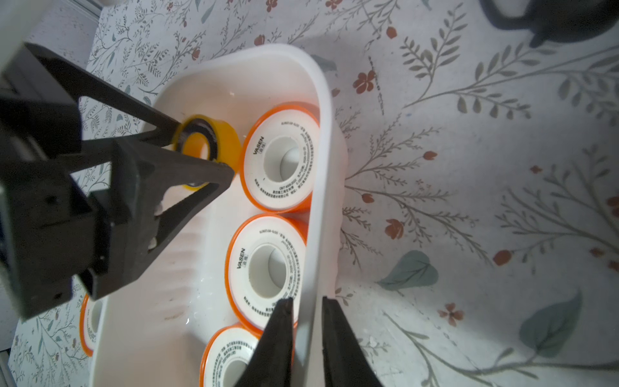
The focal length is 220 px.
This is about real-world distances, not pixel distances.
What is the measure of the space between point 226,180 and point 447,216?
0.138 meters

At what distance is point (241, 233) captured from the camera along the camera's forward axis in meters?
0.158

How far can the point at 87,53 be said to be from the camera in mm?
510

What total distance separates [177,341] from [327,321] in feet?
0.596

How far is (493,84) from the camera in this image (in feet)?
0.406

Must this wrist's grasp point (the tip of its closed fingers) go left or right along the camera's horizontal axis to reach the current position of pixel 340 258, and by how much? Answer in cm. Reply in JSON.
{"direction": "right", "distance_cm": 2.3}

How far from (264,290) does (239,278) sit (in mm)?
21

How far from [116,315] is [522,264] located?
0.849 ft

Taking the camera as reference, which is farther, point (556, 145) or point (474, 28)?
point (474, 28)

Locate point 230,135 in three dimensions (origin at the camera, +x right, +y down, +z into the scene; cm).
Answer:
(-5.7, -3.7, 16.3)

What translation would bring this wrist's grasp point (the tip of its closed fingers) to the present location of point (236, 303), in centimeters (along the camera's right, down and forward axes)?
(-4.9, 2.3, 5.5)

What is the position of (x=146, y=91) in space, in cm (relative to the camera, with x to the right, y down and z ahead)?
(-23.5, -13.4, 31.8)

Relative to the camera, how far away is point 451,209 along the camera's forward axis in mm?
124

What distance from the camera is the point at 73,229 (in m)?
0.086

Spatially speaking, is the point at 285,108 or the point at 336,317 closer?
the point at 336,317

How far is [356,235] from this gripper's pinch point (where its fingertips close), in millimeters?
65

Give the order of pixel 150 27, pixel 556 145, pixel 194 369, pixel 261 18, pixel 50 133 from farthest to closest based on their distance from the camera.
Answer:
pixel 150 27, pixel 261 18, pixel 194 369, pixel 556 145, pixel 50 133

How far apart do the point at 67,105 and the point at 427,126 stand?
173 millimetres

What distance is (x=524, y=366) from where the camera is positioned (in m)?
0.102

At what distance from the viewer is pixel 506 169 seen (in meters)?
0.116

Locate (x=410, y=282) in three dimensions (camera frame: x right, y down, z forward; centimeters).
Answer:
(6.1, 5.1, 12.8)

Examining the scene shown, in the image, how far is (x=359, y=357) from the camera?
6.4 centimetres

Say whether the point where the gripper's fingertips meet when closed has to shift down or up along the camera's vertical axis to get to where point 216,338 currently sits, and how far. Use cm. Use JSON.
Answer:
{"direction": "down", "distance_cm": 4.8}

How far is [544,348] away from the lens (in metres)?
0.100

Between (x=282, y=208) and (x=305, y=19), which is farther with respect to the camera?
(x=305, y=19)

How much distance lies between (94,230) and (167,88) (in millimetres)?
111

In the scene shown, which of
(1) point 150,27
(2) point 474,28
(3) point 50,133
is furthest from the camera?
(1) point 150,27
